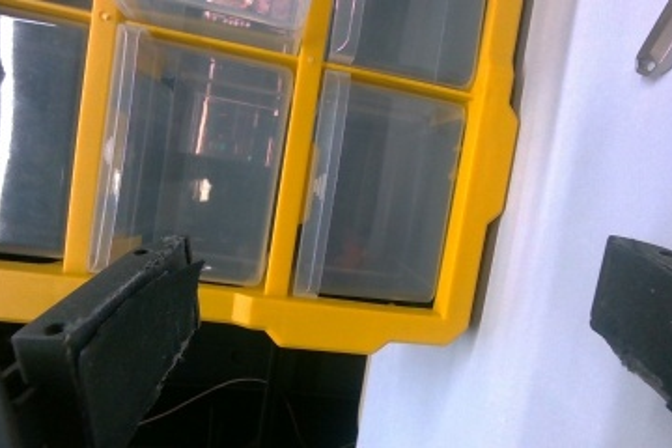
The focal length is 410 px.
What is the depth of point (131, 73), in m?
0.19
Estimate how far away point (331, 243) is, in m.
0.21
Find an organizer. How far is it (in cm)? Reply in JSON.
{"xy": [312, 154], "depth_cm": 20.4}
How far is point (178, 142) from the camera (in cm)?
19.7
